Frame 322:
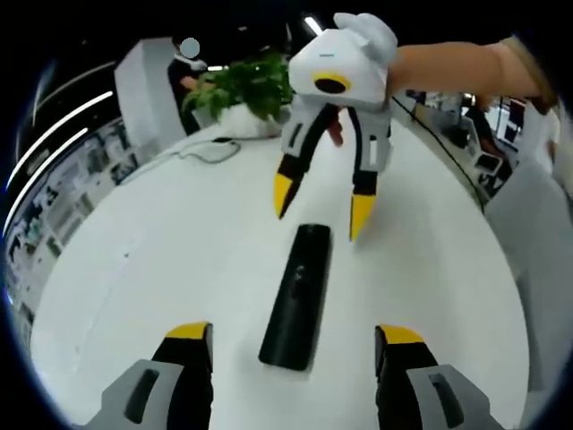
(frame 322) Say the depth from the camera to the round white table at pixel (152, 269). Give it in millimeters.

203 mm

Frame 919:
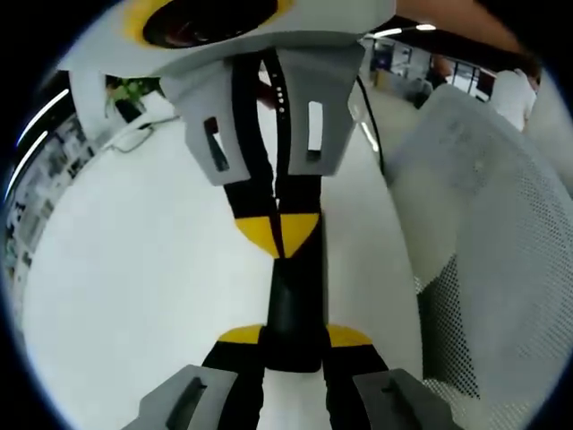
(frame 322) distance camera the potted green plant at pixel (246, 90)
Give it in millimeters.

402 mm

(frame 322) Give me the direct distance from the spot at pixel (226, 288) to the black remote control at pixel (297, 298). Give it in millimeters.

76 mm

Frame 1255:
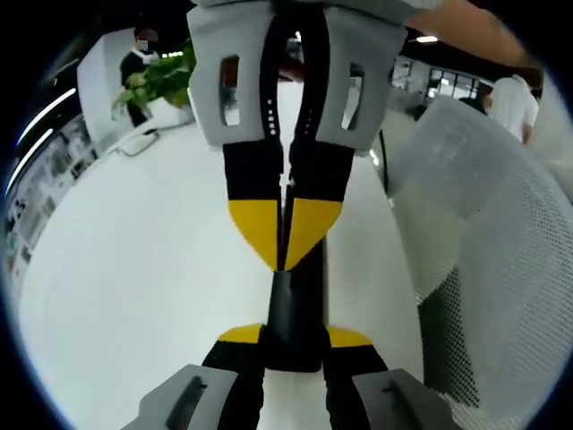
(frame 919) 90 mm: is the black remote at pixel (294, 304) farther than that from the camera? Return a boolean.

true

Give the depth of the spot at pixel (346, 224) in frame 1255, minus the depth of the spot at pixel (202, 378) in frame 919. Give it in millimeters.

138 mm

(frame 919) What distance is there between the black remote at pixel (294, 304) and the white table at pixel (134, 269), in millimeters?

176 mm

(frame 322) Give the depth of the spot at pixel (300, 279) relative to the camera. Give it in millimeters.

167 mm

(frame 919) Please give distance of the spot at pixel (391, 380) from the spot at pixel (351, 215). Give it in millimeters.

152 mm

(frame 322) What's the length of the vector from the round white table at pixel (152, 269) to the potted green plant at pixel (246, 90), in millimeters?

487 mm

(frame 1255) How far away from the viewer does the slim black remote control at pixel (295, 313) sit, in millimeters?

120 mm

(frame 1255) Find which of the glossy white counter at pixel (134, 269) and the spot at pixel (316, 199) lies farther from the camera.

the glossy white counter at pixel (134, 269)

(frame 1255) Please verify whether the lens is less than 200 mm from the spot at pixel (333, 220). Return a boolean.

true

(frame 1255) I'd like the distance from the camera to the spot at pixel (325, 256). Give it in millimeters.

163 mm

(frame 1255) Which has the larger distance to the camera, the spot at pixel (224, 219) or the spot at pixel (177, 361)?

the spot at pixel (224, 219)

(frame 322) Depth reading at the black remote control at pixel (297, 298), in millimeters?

154 mm

